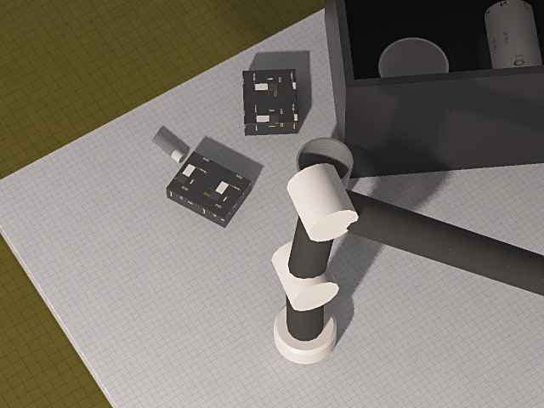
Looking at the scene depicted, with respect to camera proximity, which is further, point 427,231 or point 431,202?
point 431,202

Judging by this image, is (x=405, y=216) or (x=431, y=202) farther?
(x=431, y=202)

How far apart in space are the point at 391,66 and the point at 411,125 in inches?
6.19

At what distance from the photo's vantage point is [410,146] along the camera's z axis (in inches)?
100.47

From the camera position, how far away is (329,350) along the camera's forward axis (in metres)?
2.471

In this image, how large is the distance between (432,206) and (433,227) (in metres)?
0.336

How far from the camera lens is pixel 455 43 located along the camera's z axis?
271.1cm

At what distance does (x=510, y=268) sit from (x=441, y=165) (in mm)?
335

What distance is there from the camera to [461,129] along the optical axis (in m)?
2.526

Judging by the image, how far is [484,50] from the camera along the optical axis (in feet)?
8.873

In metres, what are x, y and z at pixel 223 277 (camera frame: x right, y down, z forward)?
(-0.063, 0.095, 2.540)

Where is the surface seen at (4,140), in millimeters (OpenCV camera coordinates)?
(-479, -114, 3535)

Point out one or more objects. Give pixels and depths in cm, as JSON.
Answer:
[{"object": "can", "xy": [512, 35], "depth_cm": 263.7}, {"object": "box", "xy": [269, 102], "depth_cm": 263.7}]

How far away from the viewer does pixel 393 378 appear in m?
2.465

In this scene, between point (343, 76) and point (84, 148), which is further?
point (84, 148)

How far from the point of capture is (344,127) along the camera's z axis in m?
2.501

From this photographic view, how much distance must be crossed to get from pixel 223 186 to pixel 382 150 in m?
0.213

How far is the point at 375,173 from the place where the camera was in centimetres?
260.5
